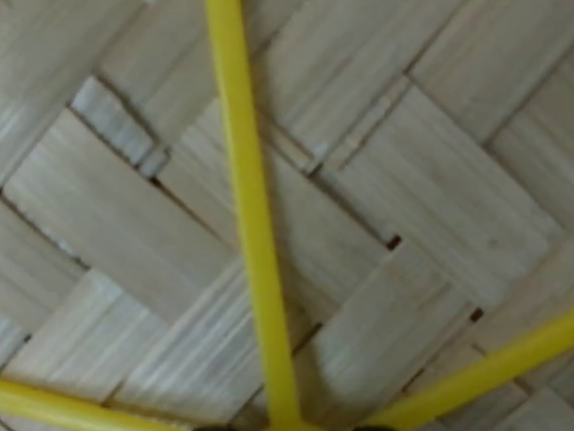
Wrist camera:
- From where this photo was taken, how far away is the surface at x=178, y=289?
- 12.1 cm
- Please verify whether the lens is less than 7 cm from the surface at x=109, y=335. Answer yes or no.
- no
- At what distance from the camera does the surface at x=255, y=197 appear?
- 11.5 cm
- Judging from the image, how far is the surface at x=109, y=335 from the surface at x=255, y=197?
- 2.9 cm
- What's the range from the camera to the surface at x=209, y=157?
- 11.7 cm
